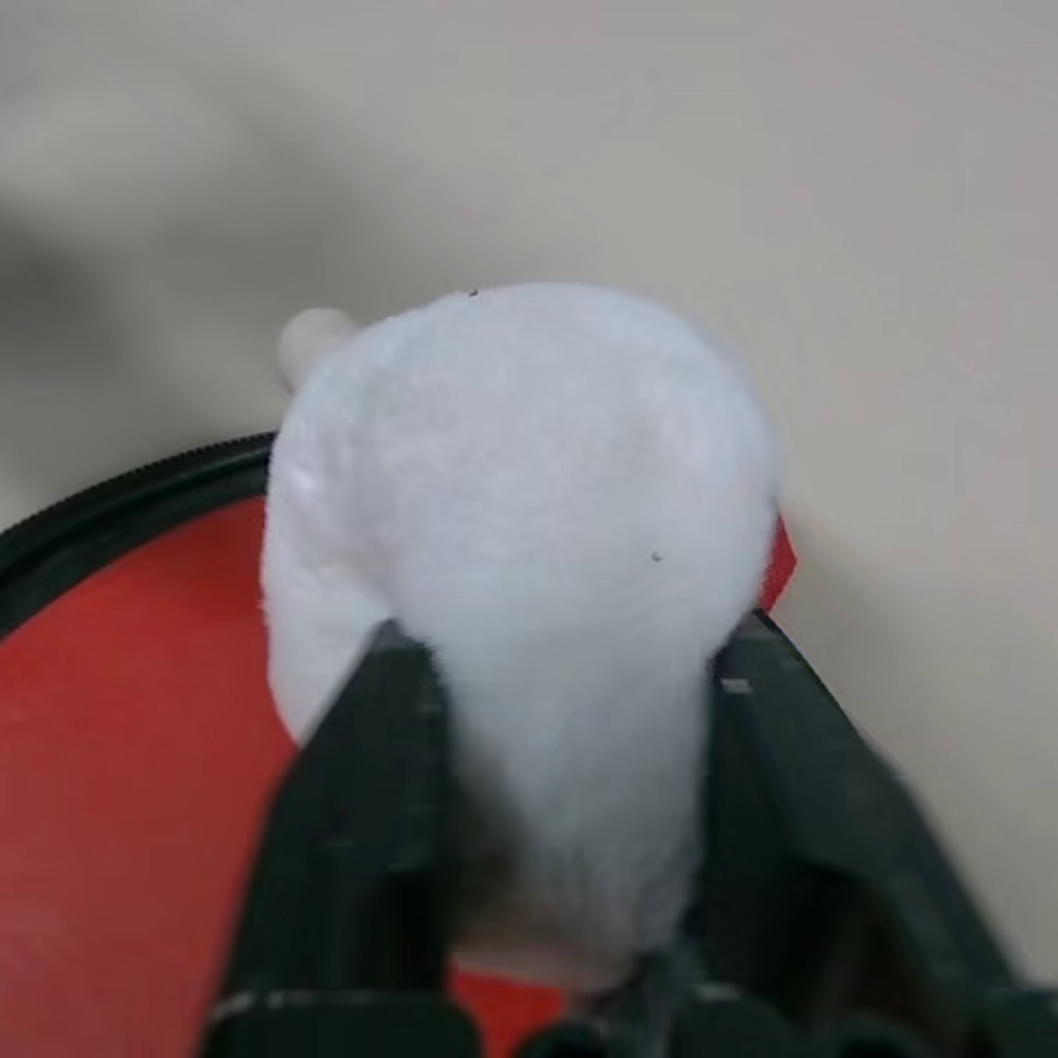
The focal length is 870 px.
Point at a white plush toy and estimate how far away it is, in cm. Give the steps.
Location: (525, 472)
Edges: (484, 967), (539, 284)
Apparent span = sqrt((539 - 484)^2 + (967 - 284)^2) = 685 px
Actual span ≈ 6.4 cm
Distance from the camera = focal length * actual span / apparent span = 870 * 6.4 / 685 = 8.1 cm
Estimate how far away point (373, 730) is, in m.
0.067
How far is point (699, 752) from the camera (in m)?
0.073
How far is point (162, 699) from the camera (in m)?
0.146
